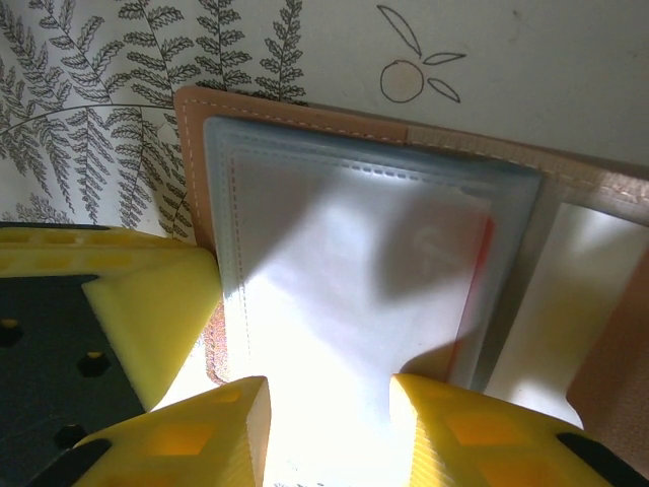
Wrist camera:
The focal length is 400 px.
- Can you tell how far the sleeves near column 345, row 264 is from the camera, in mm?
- The sleeves near column 345, row 264 sits about 88 mm away.
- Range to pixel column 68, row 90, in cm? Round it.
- I'd say 12 cm.
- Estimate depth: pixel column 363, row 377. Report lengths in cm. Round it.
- About 10 cm from the camera.
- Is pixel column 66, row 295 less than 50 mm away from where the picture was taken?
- nope
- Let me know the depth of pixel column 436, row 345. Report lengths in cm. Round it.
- The camera is 9 cm from pixel column 436, row 345.
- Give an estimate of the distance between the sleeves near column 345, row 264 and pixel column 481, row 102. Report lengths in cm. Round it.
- Best guess: 4 cm.
